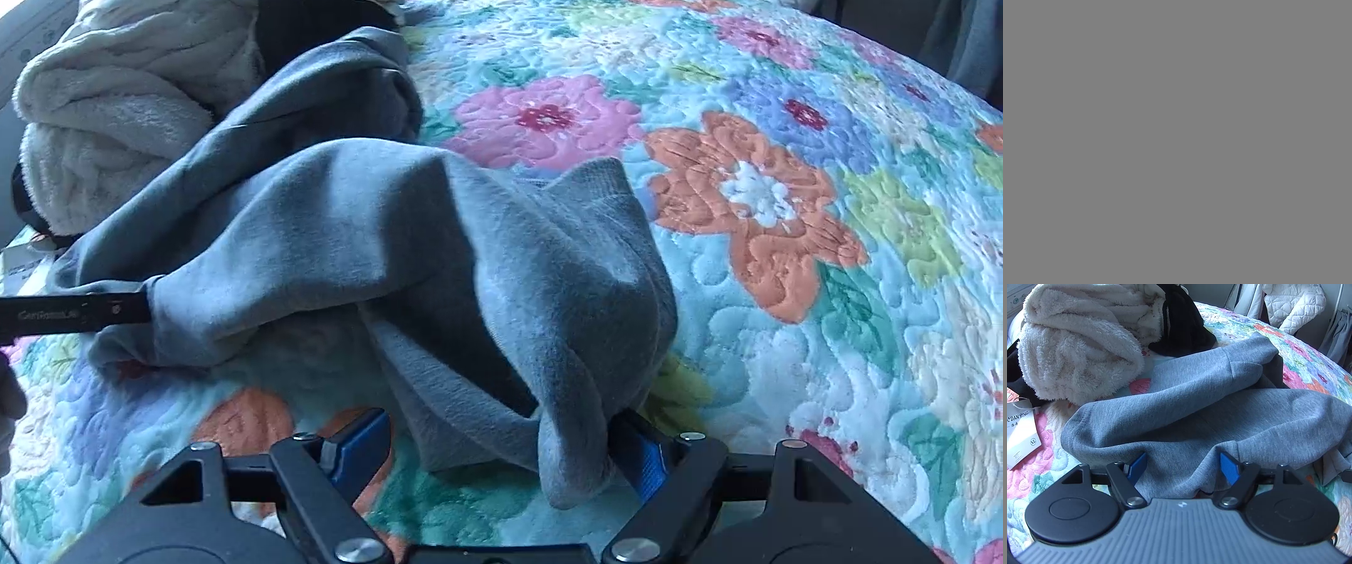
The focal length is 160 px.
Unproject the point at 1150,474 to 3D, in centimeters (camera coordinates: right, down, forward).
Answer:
(-3.0, 5.4, 14.3)

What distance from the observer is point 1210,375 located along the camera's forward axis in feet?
0.551

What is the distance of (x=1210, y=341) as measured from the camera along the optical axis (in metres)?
0.372

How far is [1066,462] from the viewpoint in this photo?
164 millimetres

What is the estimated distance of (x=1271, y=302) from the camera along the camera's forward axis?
2.534 feet

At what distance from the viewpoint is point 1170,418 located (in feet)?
0.521

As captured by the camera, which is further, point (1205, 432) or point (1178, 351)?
point (1178, 351)

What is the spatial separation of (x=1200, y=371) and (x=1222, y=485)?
0.449 ft

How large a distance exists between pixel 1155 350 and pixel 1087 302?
0.183 m

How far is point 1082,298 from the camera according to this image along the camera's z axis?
0.564 ft

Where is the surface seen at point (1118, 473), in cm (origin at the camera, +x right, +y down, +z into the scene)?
(-3.6, 3.2, 8.4)

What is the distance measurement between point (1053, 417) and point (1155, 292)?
343mm

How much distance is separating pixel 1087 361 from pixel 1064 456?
0.137 meters

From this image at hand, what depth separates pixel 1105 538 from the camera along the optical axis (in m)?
0.038

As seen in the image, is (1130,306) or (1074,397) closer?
(1074,397)

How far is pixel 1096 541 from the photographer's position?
36mm

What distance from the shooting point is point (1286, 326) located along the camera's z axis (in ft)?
2.493

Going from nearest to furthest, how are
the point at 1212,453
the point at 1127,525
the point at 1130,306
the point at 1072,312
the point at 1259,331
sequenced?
the point at 1127,525 < the point at 1212,453 < the point at 1072,312 < the point at 1130,306 < the point at 1259,331

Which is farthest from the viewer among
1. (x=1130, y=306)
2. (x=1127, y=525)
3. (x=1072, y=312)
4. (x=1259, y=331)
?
(x=1259, y=331)

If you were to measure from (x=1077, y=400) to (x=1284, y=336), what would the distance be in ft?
2.911

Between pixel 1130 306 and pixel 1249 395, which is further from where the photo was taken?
pixel 1130 306

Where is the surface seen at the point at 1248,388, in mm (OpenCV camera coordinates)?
(84, -37, 188)

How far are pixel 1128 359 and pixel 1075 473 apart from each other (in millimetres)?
208
